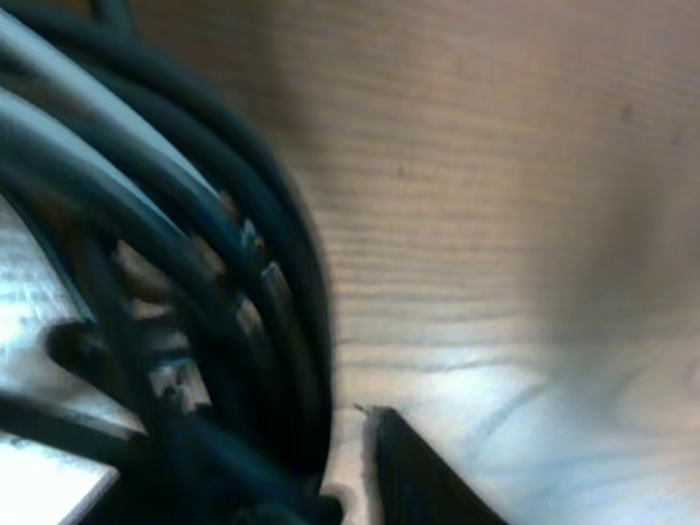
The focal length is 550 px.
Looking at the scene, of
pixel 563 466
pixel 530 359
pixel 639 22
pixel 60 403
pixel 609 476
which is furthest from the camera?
pixel 609 476

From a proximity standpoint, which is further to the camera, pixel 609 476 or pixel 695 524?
pixel 695 524

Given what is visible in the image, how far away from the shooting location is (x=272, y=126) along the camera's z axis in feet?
0.43

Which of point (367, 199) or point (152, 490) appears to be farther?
point (367, 199)

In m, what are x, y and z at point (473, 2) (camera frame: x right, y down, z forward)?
(0.032, -0.069, 0.150)

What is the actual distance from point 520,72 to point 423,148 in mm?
39

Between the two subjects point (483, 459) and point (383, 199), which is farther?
point (483, 459)

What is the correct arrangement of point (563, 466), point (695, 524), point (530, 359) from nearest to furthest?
point (530, 359) < point (563, 466) < point (695, 524)

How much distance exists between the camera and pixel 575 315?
24.3 cm

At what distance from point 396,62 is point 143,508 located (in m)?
0.12

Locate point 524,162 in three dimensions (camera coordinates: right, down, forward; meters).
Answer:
(0.056, -0.033, 0.187)

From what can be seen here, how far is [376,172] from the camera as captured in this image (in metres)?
0.15

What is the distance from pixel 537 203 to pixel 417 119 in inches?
2.62

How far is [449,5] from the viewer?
0.15 meters

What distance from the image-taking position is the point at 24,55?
0.08 meters

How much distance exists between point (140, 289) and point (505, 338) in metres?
0.15

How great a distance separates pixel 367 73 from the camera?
0.14 metres

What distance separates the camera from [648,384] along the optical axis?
31.3cm

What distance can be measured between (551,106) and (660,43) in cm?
5.3

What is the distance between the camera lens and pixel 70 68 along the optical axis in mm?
87

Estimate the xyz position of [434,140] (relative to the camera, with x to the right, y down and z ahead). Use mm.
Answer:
(23, -35, 161)

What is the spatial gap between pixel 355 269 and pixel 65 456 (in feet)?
0.30

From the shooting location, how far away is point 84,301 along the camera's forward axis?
116 mm
